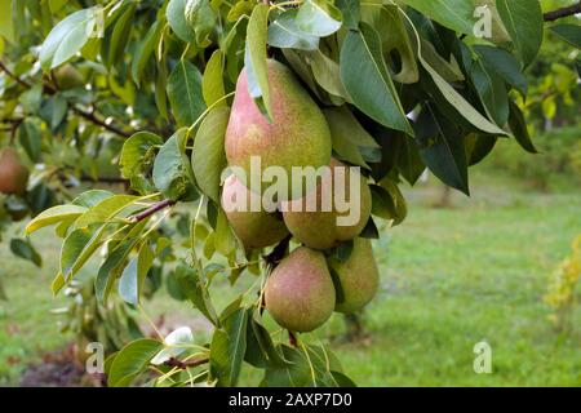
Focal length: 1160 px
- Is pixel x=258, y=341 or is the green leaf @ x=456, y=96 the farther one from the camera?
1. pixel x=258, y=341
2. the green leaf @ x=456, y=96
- 1.
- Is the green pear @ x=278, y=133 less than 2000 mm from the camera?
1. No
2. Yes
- 2.
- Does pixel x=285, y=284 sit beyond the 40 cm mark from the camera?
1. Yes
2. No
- 1.
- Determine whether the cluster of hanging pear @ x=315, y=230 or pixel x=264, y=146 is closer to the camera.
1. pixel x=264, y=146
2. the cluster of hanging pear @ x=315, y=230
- 1.
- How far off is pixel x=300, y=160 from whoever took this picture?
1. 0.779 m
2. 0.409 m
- 1.
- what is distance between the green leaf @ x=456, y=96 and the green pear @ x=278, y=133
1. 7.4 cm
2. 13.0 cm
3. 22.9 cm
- 2.
